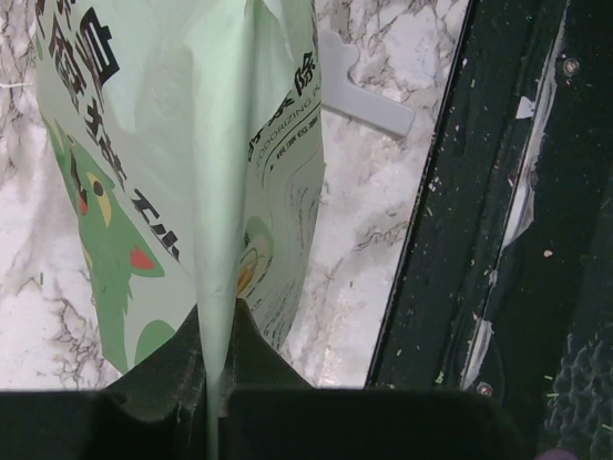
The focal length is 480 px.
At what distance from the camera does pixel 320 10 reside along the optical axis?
35.4cm

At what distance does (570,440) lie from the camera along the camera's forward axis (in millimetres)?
361

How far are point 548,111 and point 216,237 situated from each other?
1.122ft

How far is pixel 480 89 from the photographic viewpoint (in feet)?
1.204

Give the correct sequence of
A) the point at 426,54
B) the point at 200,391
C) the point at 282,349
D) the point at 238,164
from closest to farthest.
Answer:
the point at 200,391 → the point at 238,164 → the point at 282,349 → the point at 426,54

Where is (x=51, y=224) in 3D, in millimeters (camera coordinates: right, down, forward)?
(-182, -4, 323)

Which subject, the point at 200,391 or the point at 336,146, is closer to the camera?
the point at 200,391

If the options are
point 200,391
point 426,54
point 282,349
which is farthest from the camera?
point 426,54

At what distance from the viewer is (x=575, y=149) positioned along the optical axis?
371 millimetres

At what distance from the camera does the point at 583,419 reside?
1.191 feet

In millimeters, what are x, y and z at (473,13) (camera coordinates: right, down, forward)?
(120, -157, 369)

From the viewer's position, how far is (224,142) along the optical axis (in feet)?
0.314

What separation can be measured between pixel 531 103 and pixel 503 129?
0.027 meters

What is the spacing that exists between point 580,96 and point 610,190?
7.0 cm

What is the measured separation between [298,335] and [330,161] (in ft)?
0.415

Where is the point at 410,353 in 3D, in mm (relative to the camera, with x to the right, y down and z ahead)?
(73, 89, 352)

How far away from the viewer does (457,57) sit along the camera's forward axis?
36.7 cm

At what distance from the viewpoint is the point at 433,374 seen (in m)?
0.353

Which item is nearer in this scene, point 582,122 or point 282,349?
point 282,349

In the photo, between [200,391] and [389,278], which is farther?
[389,278]

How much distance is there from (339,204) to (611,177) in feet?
0.646

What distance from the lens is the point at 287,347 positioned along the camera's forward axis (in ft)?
1.118
